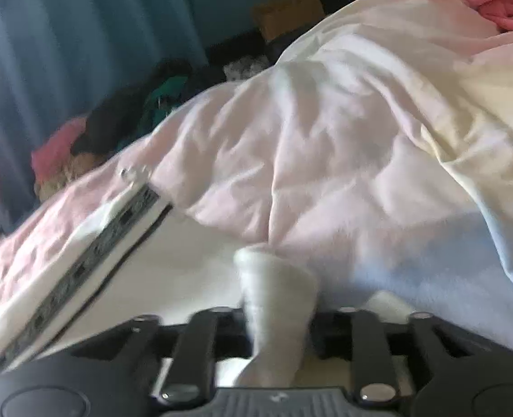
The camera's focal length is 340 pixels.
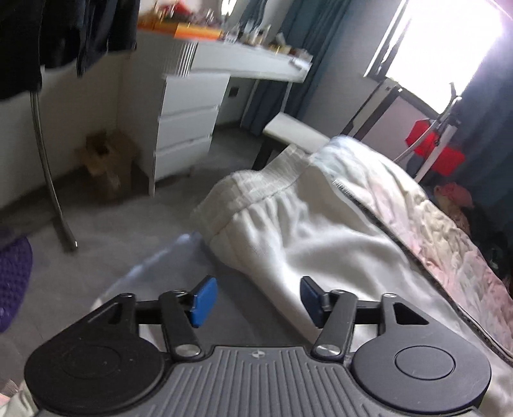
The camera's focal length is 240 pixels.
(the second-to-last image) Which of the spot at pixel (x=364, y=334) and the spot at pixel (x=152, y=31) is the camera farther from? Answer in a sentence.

Out of the spot at pixel (x=364, y=334) and the spot at pixel (x=152, y=31), the one further from the camera is the spot at pixel (x=152, y=31).

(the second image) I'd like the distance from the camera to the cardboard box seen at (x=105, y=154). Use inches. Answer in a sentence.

From where the picture was taken, the cardboard box seen at (x=105, y=154) is about 38.5in away.

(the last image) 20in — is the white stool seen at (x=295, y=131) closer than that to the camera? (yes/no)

no

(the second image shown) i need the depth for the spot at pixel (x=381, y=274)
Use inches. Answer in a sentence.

The camera depth at the spot at pixel (x=381, y=274) is 11.9in.

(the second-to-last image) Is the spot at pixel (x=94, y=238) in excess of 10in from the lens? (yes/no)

no

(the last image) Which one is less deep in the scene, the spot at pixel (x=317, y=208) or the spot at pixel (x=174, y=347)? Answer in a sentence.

Comparing the spot at pixel (x=317, y=208) with the spot at pixel (x=174, y=347), the nearer to the camera is the spot at pixel (x=174, y=347).

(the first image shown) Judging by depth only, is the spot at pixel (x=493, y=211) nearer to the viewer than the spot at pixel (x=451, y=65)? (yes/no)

yes

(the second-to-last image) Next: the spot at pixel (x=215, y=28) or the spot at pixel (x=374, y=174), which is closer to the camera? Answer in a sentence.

Comparing the spot at pixel (x=215, y=28) and the spot at pixel (x=374, y=174), the smaller distance from the camera belongs to the spot at pixel (x=374, y=174).

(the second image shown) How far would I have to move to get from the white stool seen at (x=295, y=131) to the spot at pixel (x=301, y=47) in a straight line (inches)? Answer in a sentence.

The Euclidean distance from the white stool seen at (x=295, y=131) to the spot at pixel (x=301, y=47) measures 39.4in.

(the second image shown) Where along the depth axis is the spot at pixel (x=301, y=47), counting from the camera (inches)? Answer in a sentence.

Looking through the camera, the spot at pixel (x=301, y=47) is about 61.2in away.

